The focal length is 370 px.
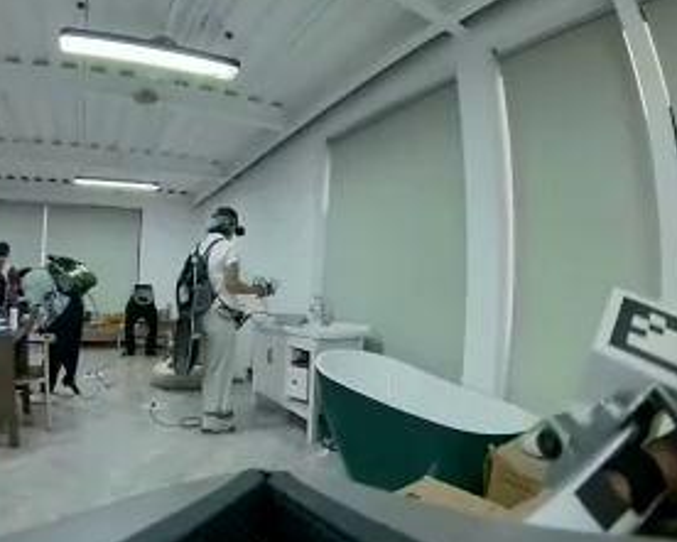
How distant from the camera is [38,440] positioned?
1733 millimetres

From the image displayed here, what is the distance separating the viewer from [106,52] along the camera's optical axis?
1.852 metres

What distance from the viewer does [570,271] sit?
192.9cm

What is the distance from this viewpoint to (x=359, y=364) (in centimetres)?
240.9

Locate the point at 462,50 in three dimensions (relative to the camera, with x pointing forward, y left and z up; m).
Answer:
(2.246, -0.841, 1.413)

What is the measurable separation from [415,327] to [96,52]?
2849mm

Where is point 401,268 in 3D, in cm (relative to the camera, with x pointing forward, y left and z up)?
(285.8, -47.6, 2.0)

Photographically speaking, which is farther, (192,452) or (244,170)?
(244,170)

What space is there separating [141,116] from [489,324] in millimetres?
3699

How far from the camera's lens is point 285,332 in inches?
111.42

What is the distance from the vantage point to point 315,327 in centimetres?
292.5

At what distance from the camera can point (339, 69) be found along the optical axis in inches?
115.86

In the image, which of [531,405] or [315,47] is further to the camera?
[315,47]

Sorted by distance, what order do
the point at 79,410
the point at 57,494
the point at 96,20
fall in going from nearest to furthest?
the point at 57,494
the point at 96,20
the point at 79,410

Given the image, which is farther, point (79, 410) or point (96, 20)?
point (79, 410)

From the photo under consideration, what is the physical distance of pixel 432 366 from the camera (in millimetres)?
2572

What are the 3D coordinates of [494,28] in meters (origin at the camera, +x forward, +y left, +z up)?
(2.045, -0.991, 1.456)

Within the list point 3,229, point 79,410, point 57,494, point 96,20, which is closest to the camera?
point 57,494

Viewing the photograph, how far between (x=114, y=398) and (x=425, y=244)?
2.953 meters

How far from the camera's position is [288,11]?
221.7 cm

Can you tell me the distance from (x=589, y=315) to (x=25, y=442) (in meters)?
3.370

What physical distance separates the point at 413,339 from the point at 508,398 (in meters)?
0.801

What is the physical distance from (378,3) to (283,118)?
1.651 meters
